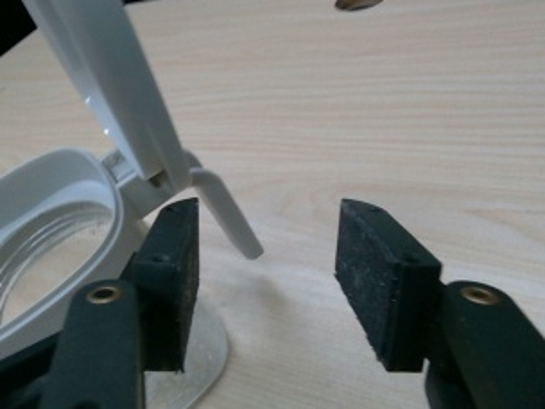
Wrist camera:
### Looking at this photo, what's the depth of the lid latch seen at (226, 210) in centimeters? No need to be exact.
17 cm or so.

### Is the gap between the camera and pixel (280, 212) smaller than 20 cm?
no

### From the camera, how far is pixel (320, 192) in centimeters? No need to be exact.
It's about 24 cm away.

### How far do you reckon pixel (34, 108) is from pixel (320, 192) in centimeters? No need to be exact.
About 36 cm, straight-line.

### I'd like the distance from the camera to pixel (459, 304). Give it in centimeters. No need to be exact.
7 cm or so.

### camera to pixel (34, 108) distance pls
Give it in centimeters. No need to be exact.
Estimated at 42 cm.

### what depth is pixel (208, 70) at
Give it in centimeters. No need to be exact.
Depth: 37 cm.

